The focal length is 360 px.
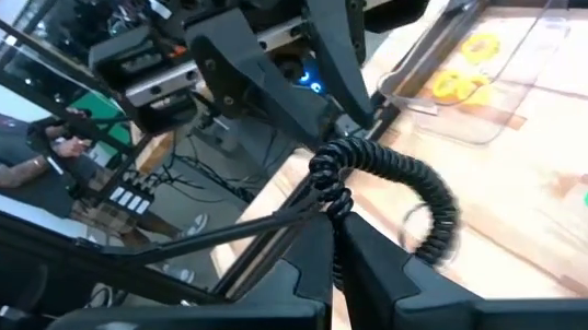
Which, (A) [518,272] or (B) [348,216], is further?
(A) [518,272]

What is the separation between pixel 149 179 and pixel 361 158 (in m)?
1.720

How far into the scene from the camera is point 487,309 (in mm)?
34

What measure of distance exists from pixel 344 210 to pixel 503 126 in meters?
0.475

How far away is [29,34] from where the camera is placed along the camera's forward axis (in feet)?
11.605

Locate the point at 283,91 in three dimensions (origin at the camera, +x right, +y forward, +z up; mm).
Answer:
(-5, 156, 32)

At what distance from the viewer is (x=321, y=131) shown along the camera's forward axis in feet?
0.470

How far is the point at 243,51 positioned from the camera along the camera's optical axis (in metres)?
0.165

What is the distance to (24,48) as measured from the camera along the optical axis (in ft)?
11.373

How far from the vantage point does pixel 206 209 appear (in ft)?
6.134

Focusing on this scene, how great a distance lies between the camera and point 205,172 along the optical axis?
1703mm

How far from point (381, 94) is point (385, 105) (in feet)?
0.107

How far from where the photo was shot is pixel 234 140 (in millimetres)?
2806

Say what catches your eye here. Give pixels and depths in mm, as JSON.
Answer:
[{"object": "black spring keychain", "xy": [425, 195], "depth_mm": 118}]

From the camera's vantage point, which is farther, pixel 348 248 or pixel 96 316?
pixel 348 248

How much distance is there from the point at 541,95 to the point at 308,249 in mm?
519

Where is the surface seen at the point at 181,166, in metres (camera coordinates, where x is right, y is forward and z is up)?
(-0.510, 1.639, -0.008)
